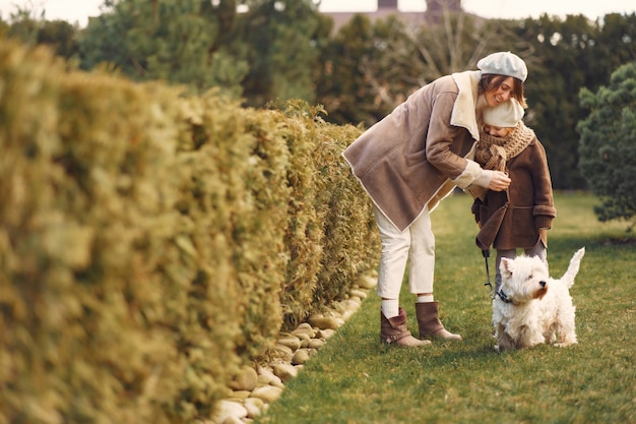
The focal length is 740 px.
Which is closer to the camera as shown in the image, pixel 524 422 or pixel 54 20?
pixel 524 422

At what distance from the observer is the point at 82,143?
2.19 metres

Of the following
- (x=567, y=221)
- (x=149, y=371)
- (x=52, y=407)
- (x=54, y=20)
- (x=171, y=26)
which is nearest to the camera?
(x=52, y=407)

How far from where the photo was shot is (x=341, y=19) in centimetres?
3456

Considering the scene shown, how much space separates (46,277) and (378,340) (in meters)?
3.47

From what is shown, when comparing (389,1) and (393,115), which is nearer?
(393,115)

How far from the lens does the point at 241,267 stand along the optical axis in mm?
3496

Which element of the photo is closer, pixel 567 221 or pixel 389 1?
pixel 567 221

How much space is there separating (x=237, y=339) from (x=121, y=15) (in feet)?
55.1

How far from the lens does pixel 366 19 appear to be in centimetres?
2356

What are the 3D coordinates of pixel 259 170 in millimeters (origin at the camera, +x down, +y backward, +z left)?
(-212, -3756, 297)

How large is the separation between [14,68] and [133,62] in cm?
1813

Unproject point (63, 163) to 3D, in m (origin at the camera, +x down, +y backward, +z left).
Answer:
(-0.15, -2.22, 0.76)

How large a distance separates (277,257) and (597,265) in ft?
16.7

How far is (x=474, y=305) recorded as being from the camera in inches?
252

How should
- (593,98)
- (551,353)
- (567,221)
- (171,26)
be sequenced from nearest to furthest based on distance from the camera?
1. (551,353)
2. (593,98)
3. (567,221)
4. (171,26)

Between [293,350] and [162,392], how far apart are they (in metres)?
2.38

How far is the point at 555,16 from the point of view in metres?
22.8

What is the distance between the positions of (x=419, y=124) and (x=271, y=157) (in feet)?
4.24

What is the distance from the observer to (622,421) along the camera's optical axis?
3.43m

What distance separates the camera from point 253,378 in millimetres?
4148

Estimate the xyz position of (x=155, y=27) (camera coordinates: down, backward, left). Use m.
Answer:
(-4.71, -18.91, 4.15)

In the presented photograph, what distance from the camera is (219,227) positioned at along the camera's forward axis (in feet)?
10.5
